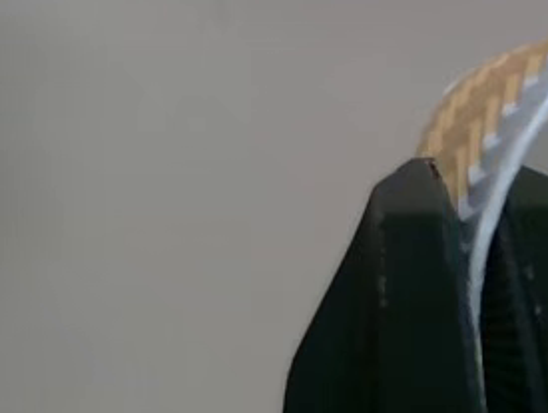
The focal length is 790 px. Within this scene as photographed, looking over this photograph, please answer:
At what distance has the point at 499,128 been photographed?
0.076m

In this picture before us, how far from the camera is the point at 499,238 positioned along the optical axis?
2.77 inches

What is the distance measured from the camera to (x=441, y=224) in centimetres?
7.0

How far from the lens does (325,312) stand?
6.9 centimetres

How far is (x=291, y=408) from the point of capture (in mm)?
65

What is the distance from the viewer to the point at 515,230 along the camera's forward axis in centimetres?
7.0

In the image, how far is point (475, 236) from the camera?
0.234 ft
